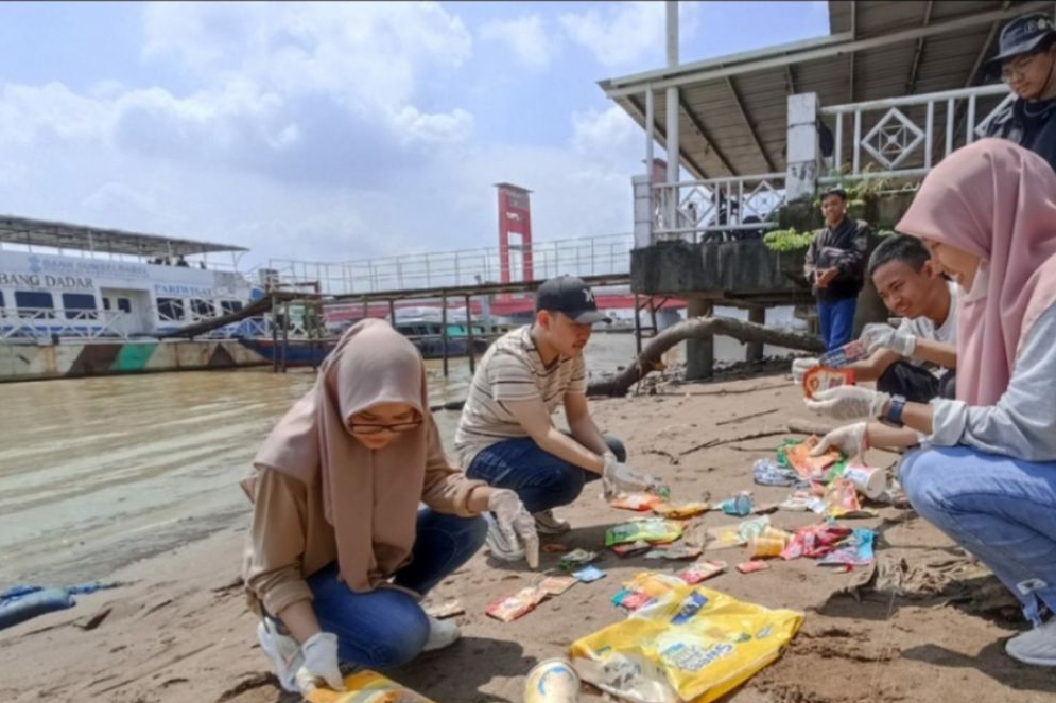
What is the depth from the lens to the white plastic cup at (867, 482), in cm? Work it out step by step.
Edge pixels: (842, 475), (886, 475)
True size across the line of sight ~ 21.4 cm
Size in pixels = 886 - 842 = 44 px
Focal length ~ 640 px
Distance = focal length * true size / size in pixels = 640 * 21.4 / 44 = 311.3 cm
